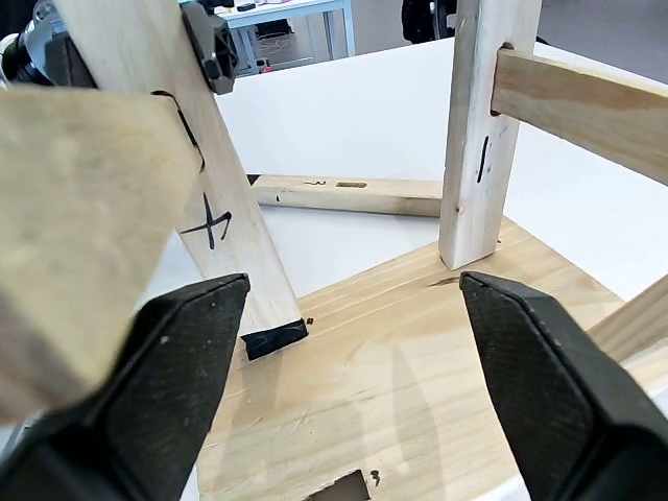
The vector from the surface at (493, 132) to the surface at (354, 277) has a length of 12.6 cm.
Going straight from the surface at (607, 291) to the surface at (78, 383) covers 25.6 cm.
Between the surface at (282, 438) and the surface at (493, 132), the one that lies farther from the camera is the surface at (493, 132).
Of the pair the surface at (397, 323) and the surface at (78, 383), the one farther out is the surface at (397, 323).
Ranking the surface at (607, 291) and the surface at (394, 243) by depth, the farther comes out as the surface at (394, 243).
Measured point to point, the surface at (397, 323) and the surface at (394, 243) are 9.8 cm apart.
